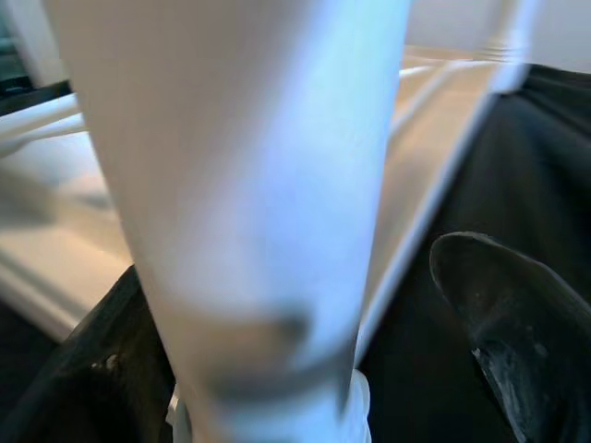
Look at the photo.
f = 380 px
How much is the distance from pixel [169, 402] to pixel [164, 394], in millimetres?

3

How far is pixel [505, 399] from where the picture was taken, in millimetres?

71

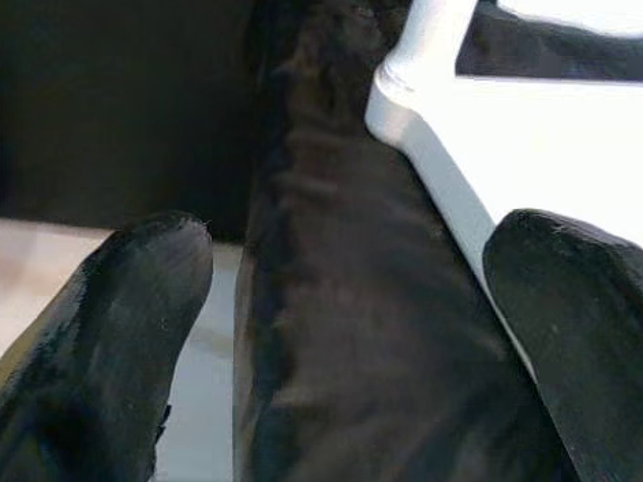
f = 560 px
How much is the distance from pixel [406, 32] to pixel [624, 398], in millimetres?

322

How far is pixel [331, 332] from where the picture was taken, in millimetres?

255

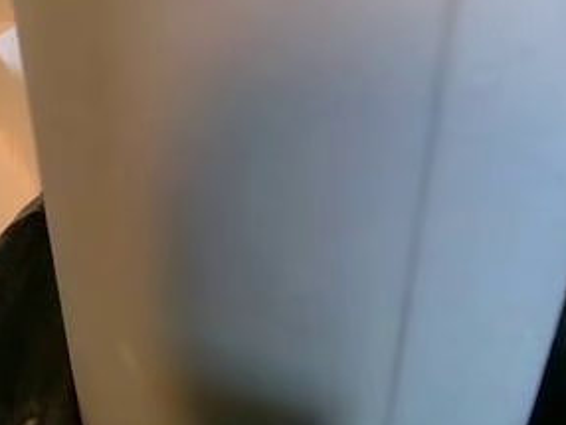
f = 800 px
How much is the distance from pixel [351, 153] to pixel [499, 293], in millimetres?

15

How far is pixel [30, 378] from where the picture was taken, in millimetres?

61

